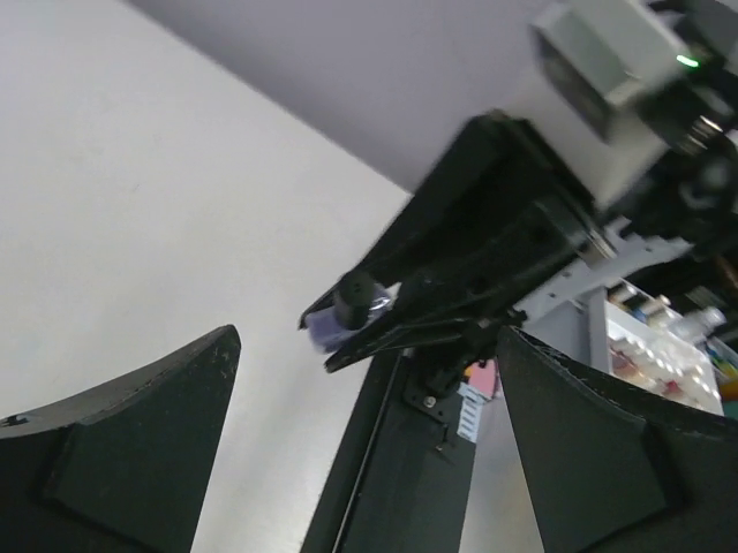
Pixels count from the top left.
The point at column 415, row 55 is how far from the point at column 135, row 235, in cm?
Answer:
Around 45.1 cm
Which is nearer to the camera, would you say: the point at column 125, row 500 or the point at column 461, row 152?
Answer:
The point at column 125, row 500
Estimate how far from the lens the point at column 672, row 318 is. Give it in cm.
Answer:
Around 84.1 cm
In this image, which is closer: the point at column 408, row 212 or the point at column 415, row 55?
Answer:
The point at column 408, row 212
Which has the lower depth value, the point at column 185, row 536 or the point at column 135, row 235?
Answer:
The point at column 185, row 536
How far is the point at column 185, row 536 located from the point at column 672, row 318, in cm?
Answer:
Around 95.3 cm
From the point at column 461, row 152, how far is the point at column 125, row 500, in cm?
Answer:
Around 16.3 cm
